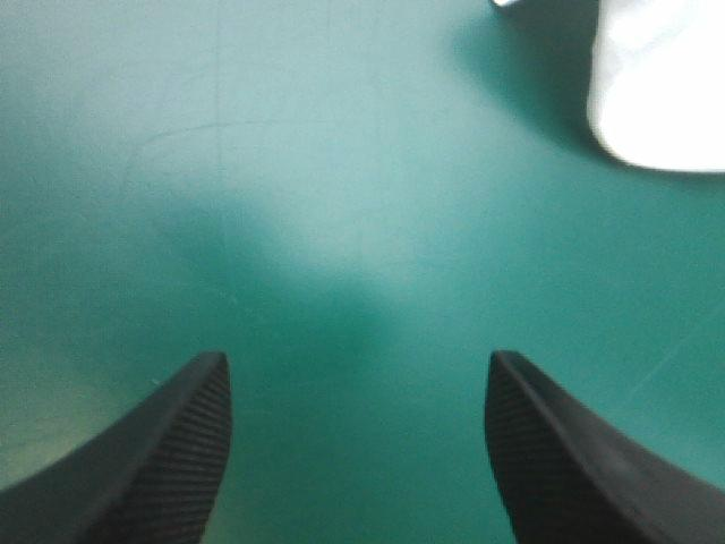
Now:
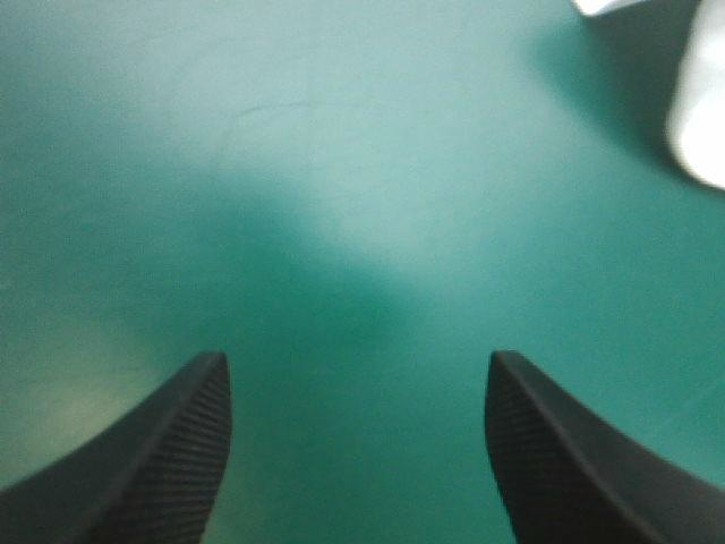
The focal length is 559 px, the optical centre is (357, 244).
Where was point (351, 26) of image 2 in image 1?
[258, 39]
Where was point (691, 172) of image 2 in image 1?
[615, 154]
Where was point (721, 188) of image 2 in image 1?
[646, 167]
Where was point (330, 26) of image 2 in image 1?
[235, 41]
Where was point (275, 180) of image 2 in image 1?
[195, 209]
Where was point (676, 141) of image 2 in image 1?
[597, 125]
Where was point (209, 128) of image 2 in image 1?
[114, 161]
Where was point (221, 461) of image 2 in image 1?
on the gripper
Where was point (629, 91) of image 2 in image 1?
[547, 80]
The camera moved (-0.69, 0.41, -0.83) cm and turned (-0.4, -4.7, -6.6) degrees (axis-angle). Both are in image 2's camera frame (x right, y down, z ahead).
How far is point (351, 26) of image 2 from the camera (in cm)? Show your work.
Same point in image 1: (258, 39)
Lens distortion: small
With the camera's turn undone = (258, 39) rotated by (0.4, 4.7, 6.6) degrees = (329, 29)
Disparity in x = 329 - 351 = -22 px
Pixels from centre = 329 - 357 = -28 px
Depth = (focal length * move right - pixels from centre * move ahead) / disparity = (559 * (-0.69) - (-28) * (-0.83)) / (-22) = (-385.71 - 23.24) / (-22) = -408.95 / (-22) = 18.6 cm
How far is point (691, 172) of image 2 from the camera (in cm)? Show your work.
Same point in image 1: (615, 154)
Lens distortion: small
With the camera's turn undone = (615, 154) rotated by (0.4, 4.7, 6.6) degrees = (683, 180)
Disparity in x = 683 - 691 = -8 px, too small to triangulate
Depth: about 20.4 cm
